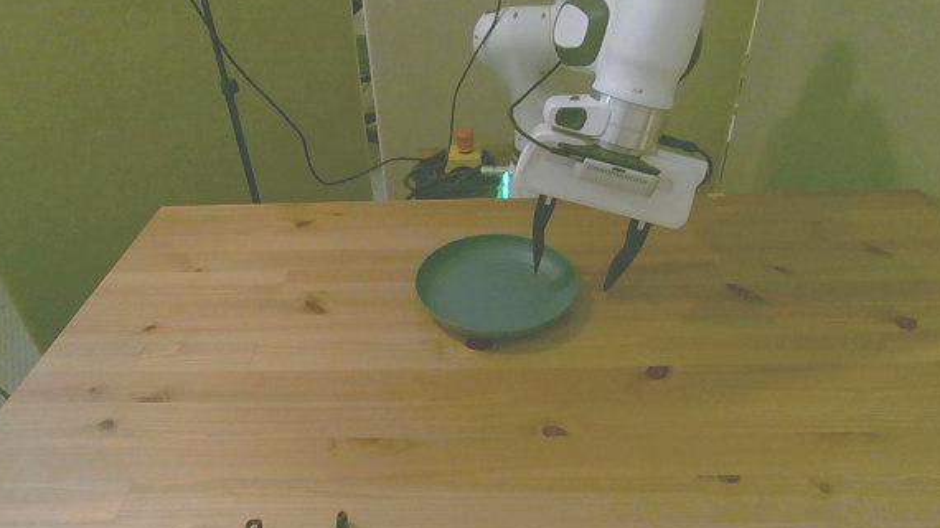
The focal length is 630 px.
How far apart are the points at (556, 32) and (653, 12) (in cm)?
13.5
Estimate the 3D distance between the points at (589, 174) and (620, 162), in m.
0.04
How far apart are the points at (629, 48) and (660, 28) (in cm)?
3.3
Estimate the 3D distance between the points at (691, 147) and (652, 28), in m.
0.14
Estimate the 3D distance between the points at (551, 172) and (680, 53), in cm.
17.5
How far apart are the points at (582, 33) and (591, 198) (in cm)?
17.5
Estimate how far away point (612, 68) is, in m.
0.64
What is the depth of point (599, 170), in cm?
69.5
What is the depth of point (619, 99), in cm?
65.3
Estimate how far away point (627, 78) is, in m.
0.63
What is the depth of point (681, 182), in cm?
68.3
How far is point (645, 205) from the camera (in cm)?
69.9
